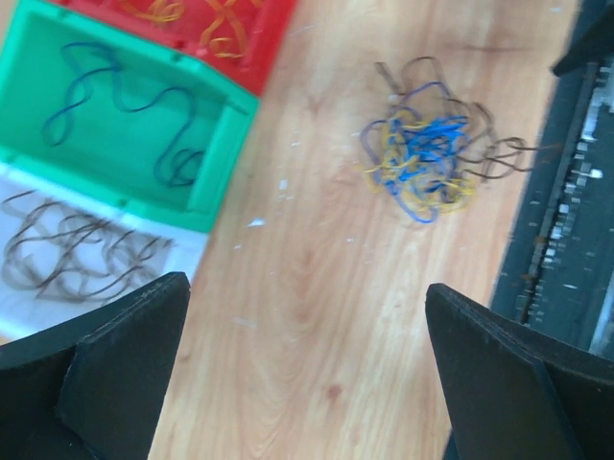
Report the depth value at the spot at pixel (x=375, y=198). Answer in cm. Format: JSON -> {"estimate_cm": 37.7}
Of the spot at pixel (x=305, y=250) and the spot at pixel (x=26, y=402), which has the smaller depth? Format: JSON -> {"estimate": "spot at pixel (x=26, y=402)"}
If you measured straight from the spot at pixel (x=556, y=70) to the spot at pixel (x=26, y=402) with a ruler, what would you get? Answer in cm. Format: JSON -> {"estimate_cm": 29.3}
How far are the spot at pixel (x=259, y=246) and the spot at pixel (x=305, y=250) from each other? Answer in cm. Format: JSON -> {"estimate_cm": 4.2}
